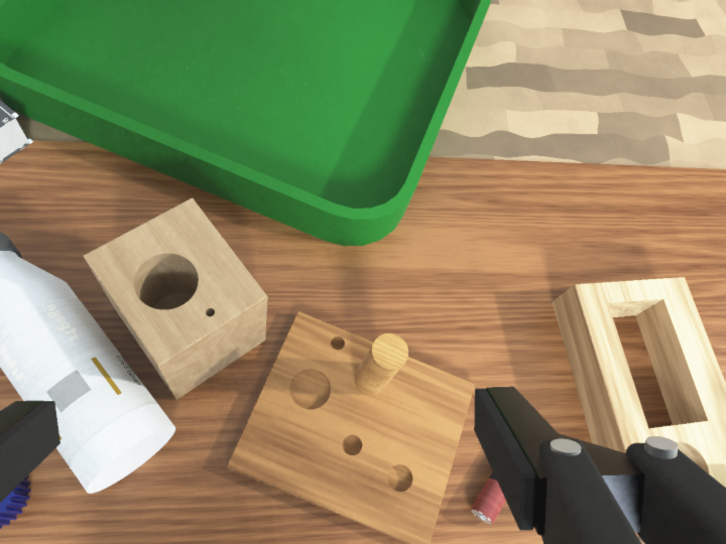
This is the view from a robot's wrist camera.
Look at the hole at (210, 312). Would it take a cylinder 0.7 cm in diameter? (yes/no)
No
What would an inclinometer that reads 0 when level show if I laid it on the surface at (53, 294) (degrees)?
42
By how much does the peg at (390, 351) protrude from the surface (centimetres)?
5.9
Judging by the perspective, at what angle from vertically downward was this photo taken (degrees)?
26
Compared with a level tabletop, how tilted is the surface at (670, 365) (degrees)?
90
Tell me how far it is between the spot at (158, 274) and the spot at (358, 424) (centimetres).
14.2
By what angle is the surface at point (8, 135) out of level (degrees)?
90
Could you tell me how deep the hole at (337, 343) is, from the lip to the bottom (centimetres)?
0.6
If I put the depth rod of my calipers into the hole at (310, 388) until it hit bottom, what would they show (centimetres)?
0.5
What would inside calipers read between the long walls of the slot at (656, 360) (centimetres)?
4.2
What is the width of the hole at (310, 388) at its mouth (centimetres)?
2.4
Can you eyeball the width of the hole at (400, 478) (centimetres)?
1.5
